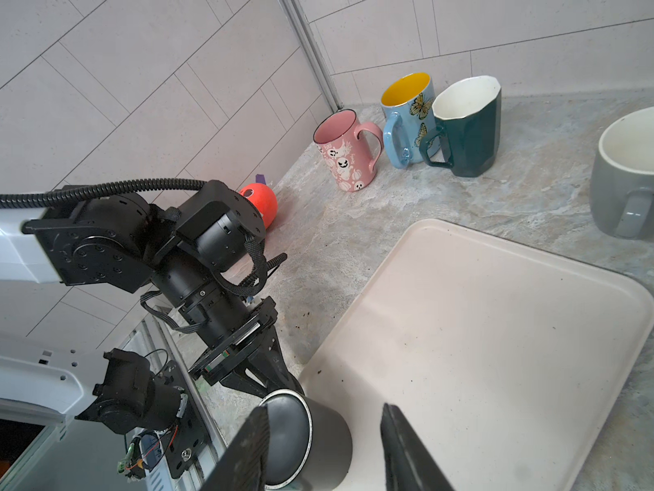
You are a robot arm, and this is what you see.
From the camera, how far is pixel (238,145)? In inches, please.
About 29 in.

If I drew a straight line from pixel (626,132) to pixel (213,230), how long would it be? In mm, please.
About 410 mm.

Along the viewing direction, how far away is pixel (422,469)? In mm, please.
About 62 mm.

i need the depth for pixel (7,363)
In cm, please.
About 28 cm.

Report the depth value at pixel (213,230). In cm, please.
About 27 cm.

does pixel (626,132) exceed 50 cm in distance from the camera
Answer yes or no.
No.

